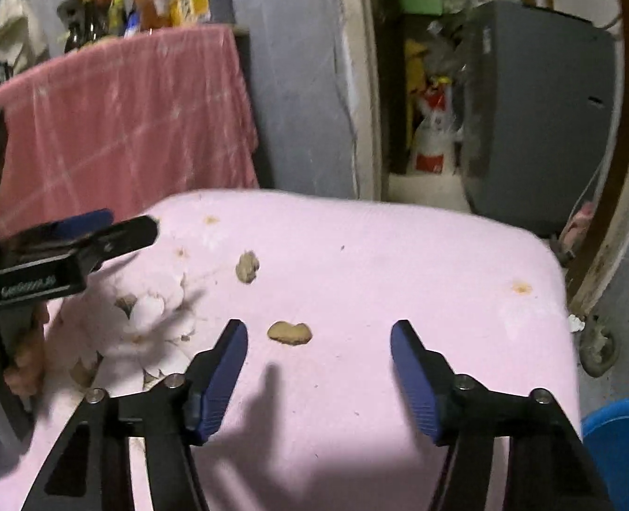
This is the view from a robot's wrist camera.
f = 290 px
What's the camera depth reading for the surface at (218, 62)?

16.4 inches

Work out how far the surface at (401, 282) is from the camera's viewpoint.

7.3 inches

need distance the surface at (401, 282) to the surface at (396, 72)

51.2 inches

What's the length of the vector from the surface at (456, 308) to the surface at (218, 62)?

20.9 inches

